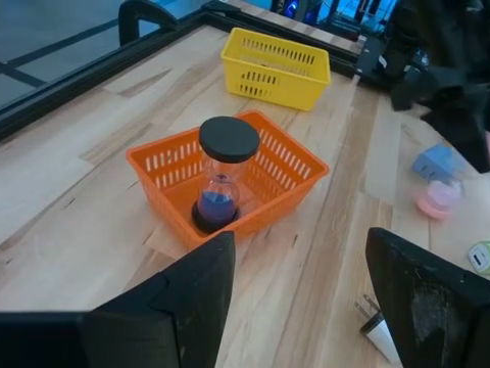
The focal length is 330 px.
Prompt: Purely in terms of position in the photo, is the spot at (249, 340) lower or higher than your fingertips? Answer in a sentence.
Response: In the photo, the spot at (249, 340) appears lower than the fingertips.

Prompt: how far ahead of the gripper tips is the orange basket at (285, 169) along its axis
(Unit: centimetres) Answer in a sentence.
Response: Along the tool axis, the orange basket at (285, 169) sits beyond the tool tip by 24 cm.

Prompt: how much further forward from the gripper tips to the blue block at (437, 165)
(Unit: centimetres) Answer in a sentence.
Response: Along the tool axis, the blue block at (437, 165) sits beyond the tool tip by 31 cm.

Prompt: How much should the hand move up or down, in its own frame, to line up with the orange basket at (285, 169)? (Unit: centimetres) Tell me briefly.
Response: You'd move 5 cm down.

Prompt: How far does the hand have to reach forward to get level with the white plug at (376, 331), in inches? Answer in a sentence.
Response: Measured along the approach axis, the fingertips are short of the white plug at (376, 331) by 4 in.

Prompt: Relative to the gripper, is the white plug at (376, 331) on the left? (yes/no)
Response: No.

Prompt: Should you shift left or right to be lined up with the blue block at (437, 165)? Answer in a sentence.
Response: With respect to the fingers, the blue block at (437, 165) is located on the right.

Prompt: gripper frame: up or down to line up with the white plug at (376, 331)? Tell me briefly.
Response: The gripper should go down.

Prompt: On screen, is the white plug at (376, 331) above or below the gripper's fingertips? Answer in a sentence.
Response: The white plug at (376, 331) appears below the gripper's fingertips in the camera image.

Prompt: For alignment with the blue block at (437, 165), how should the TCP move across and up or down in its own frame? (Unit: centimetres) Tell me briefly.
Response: Shift 20 cm right and 6 cm down.

